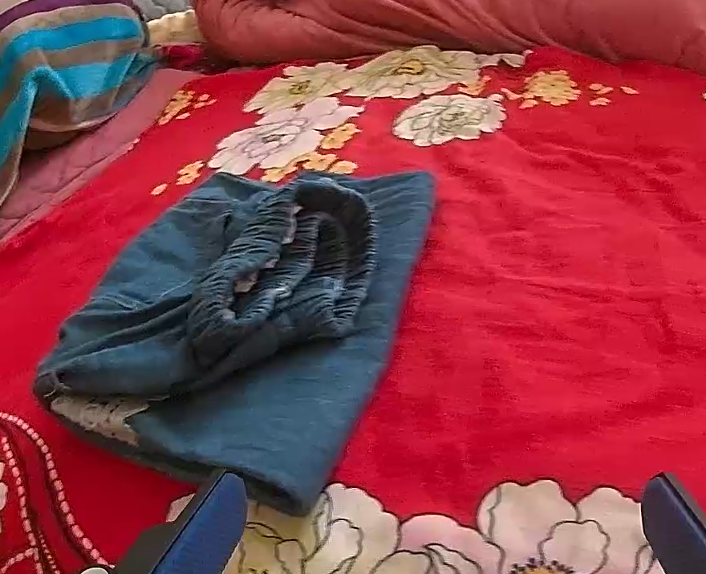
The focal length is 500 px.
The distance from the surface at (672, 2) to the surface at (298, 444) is 0.592 m.
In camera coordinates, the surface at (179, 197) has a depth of 0.457 m.
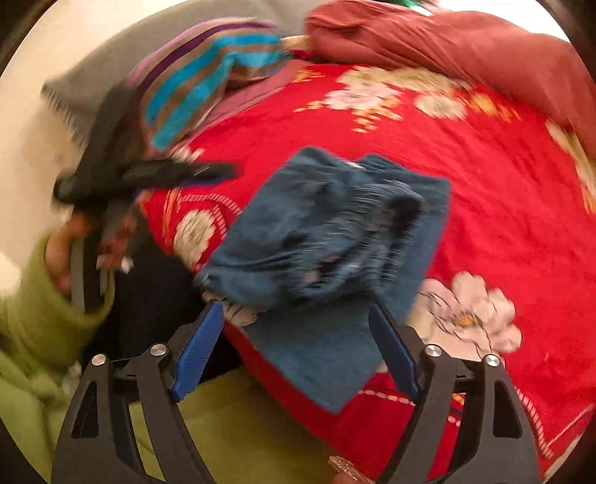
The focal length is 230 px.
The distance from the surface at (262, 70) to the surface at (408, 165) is 0.637 m.
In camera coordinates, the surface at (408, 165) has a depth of 0.251 m.
